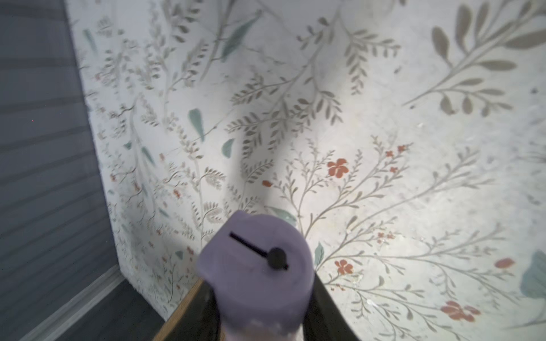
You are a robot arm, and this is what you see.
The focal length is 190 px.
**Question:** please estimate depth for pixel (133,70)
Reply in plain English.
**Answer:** Roughly 20.0 centimetres.

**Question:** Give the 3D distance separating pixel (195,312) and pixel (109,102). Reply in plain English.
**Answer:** They're about 28.2 centimetres apart.

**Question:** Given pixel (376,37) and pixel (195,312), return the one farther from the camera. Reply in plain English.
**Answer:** Pixel (376,37), it's more distant.

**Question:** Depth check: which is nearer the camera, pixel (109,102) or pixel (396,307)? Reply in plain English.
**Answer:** Pixel (396,307) is nearer the lens.

